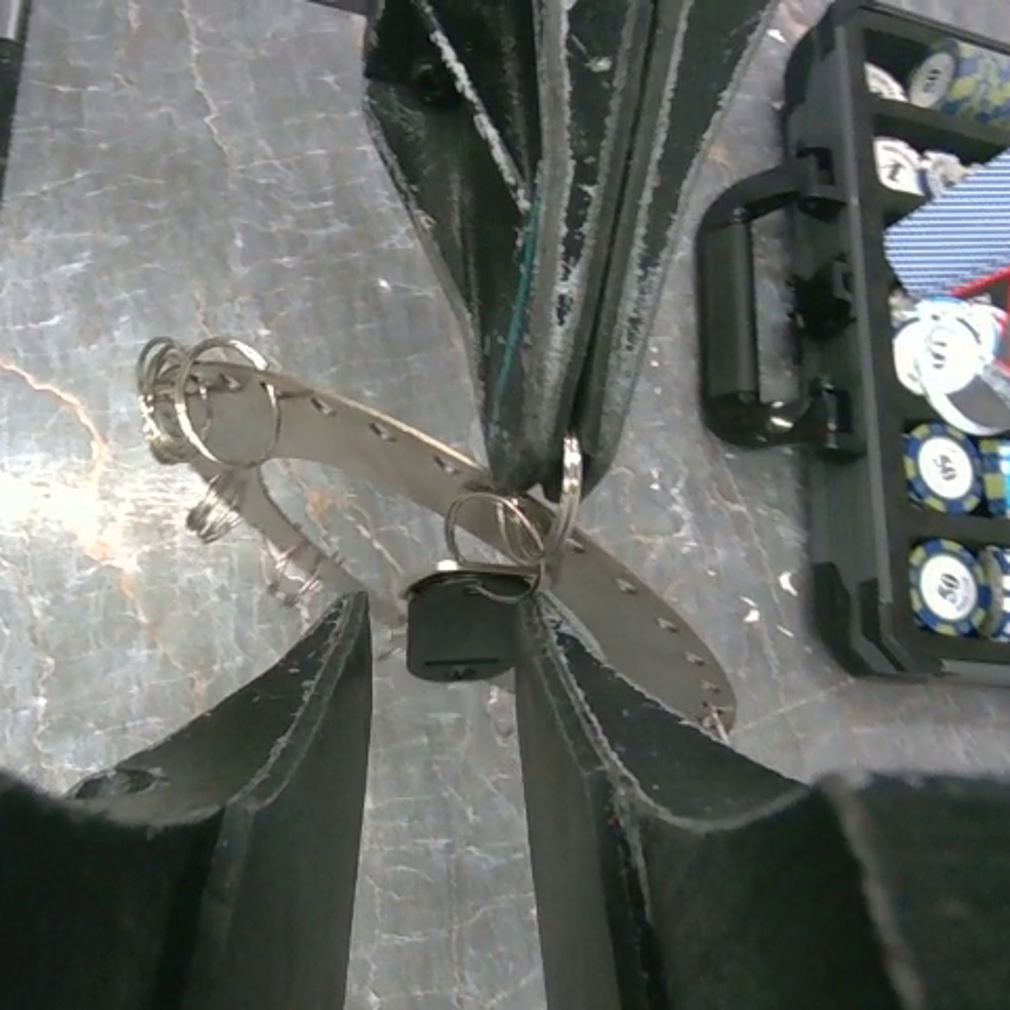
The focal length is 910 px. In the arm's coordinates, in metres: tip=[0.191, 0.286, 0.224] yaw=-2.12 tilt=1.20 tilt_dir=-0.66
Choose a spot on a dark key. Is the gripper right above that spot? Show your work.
Dark key: at (459, 600)
Spot straight below the gripper: (442, 610)
Offset right in the picture ~ 0.001 m
Offset up in the picture ~ 0.001 m
Picture right, in the arm's axes = (cos(yaw), sin(yaw)) = (cos(-2.12), sin(-2.12)) = (-0.522, -0.853)
Picture up, in the arm's axes = (-sin(yaw), cos(yaw)) = (0.853, -0.522)
Move = offset right * picture right + offset up * picture up = 0.001 * (-0.522, -0.853) + 0.001 * (0.853, -0.522) = (0.000, -0.001) m
Goal = tip + move = (0.191, 0.286) + (0.000, -0.001) = (0.191, 0.285) m
Distance to move = sqrt(0.000**2 + (-0.001)**2) = 0.001 m
Lined up (within 0.02 m)? 0.001 < 0.02, so yes
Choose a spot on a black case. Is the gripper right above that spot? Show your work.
Black case: at (849, 419)
Spot straight below the gripper: (442, 610)
Offset right in the picture ~ 0.219 m
Offset up in the picture ~ 0.121 m
Picture right, in the arm's axes = (cos(yaw), sin(yaw)) = (cos(-2.12), sin(-2.12)) = (-0.522, -0.853)
Picture up, in the arm's axes = (-sin(yaw), cos(yaw)) = (0.853, -0.522)
Move = offset right * picture right + offset up * picture up = 0.219 * (-0.522, -0.853) + 0.121 * (0.853, -0.522) = (-0.011, -0.250) m
Goal = tip + move = (0.191, 0.286) + (-0.011, -0.250) = (0.180, 0.036) m
Distance to move = sqrt((-0.011)**2 + (-0.250)**2) = 0.250 m
Lined up (within 0.02 m)? 0.250 >= 0.02, so no
